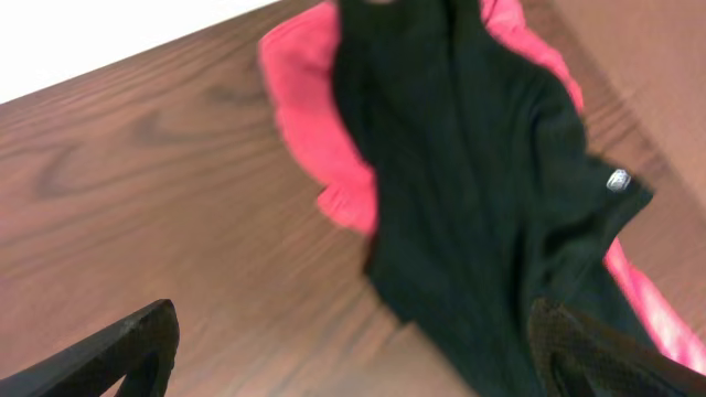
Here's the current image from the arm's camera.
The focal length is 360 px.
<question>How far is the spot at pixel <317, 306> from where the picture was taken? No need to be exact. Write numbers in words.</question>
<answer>Thirty-one centimetres</answer>
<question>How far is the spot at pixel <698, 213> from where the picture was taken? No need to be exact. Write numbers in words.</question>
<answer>Thirty-seven centimetres</answer>
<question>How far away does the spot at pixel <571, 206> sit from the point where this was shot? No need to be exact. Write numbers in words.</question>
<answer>Thirty-five centimetres</answer>
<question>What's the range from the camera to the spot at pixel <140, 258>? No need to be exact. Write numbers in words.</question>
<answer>Thirty centimetres</answer>
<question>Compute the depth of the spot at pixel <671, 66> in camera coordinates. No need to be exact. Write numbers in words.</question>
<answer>Thirty-six centimetres</answer>
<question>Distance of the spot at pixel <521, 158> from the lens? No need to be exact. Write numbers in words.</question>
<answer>Thirty-five centimetres</answer>
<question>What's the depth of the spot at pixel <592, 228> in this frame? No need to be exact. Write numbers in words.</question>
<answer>Thirty-four centimetres</answer>
